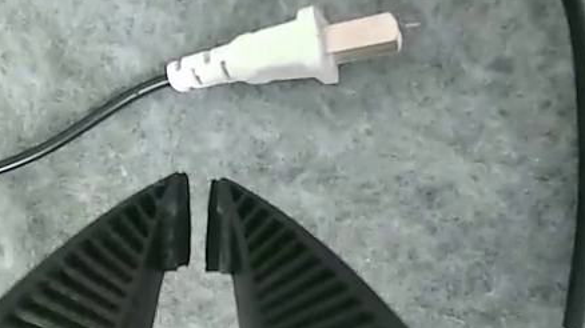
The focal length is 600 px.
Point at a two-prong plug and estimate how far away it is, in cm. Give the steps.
Position in the image: (267, 56)
Opposite edges: (205, 50), (401, 41)
Span in the image = √((401 - 205)² + (50 - 41)²) = 196 px
Real span ≈ 4.6 cm
Depth = focal length · real span / span in the image = 600 · 4.6 / 196 = 14.1 cm
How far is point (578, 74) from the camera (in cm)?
14.3
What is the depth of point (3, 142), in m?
0.158
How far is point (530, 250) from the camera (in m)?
0.154
